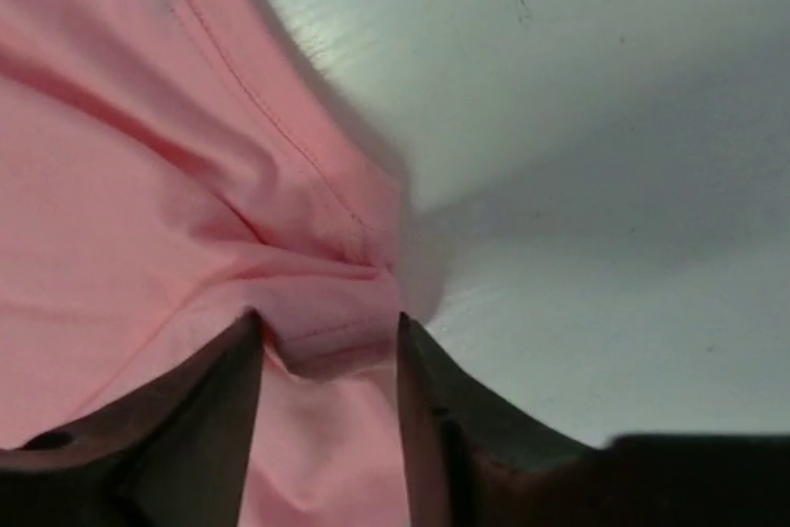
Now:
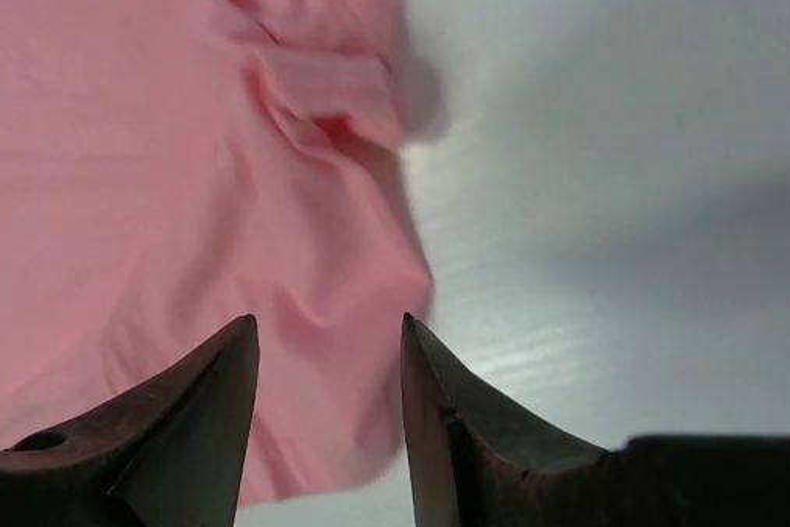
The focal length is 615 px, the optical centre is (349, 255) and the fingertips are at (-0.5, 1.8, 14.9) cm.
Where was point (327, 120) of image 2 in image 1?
[316, 329]
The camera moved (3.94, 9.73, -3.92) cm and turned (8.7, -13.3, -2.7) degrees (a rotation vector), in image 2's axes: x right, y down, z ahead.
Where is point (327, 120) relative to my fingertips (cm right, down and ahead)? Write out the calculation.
In image 1: (316, 329)
Lens distortion: small
Without the rotation = (316, 329) rotated by (-8.7, 13.3, 2.7) degrees = (455, 430)
Disparity in y = 430 - 120 = 310 px
Pixels from centre = 430 - 255 = 175 px
Depth = (focal length * move down - pixels from centre * move ahead) / disparity = (615 * 9.73 - 175 * (-3.92)) / 310 = (5983.95 - (-686)) / 310 = 6669.95 / 310 = 21.5 cm
Right of the camera = (x - centre x) * depth / focal length = (327 - 349) * 21.5 / 615 = -0.8 cm
Down from the camera = (y - centre y) * depth / focal length = (120 - 255) * 21.5 / 615 = -4.7 cm
Offset = (right, down, depth) - fingertips = (-0.8, -4.7, 21.5) - (-0.5, 1.8, 14.9) = (-0.3, -6.5, 6.6) cm
Between the fingers? no
